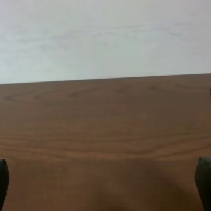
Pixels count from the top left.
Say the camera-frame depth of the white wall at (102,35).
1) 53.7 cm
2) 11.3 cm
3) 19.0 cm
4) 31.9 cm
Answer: 1)
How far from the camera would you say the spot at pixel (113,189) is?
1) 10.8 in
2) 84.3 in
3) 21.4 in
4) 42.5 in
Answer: 1)
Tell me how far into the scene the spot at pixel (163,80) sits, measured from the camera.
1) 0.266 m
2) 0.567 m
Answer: 2)
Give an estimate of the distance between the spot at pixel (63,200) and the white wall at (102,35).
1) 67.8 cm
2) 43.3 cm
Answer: 2)
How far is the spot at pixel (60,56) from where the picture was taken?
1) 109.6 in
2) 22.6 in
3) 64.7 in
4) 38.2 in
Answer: 2)
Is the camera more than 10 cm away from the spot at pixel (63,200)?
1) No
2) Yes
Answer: 2)
